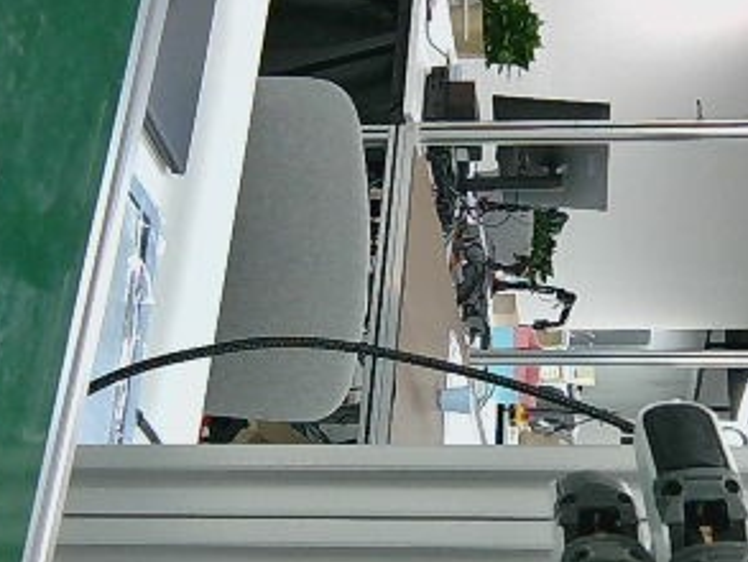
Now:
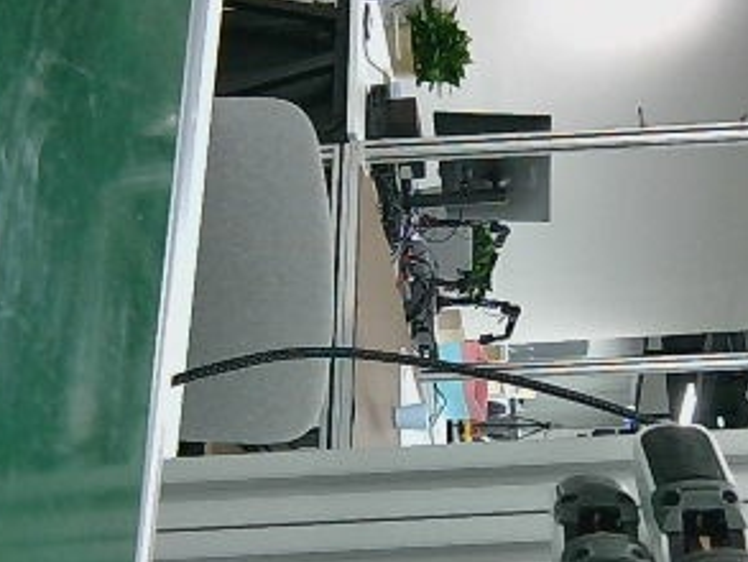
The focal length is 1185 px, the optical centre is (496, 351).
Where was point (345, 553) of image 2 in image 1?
[284, 545]
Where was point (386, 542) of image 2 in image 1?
[324, 538]
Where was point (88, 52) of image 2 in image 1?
out of view
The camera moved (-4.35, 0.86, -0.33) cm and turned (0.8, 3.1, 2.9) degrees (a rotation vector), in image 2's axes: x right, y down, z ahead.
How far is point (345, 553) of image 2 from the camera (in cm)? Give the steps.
In image 1: (284, 545)
Lens distortion: small
Without the rotation = (284, 545) rotated by (-0.8, -3.1, -2.9) degrees = (227, 577)
Parallax in x = 227 - 345 = -118 px
Pixels from centre = 227 - 496 = -269 px
Depth = (focal length × move right - pixels from centre × move ahead) / parallax = (1185 × (-4.35) - (-269) × (-0.33)) / (-118) = (-5154.75 - 88.77) / (-118) = -5243.52 / (-118) = 44.4 cm
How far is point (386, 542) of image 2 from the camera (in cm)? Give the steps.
In image 1: (324, 538)
Lens distortion: small
Without the rotation = (324, 538) rotated by (-0.8, -3.1, -2.9) degrees = (268, 567)
Parallax in x = 268 - 386 = -118 px
Pixels from centre = 268 - 496 = -228 px
Depth = (focal length × move right - pixels from centre × move ahead) / parallax = (1185 × (-4.35) - (-228) × (-0.33)) / (-118) = (-5154.75 - 75.24) / (-118) = -5229.99 / (-118) = 44.3 cm
